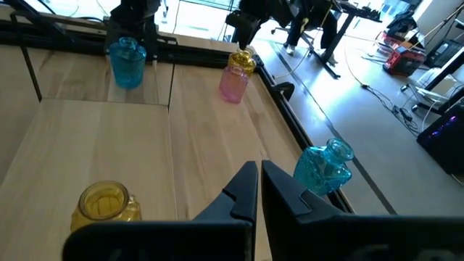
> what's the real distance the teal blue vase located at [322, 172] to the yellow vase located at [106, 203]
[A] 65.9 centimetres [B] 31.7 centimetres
[B] 31.7 centimetres
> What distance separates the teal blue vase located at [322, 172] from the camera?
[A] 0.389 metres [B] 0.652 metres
[A] 0.389 metres
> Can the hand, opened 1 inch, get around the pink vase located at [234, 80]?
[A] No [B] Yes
[A] No
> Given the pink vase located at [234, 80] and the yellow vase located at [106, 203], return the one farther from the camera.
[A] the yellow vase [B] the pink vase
[B] the pink vase
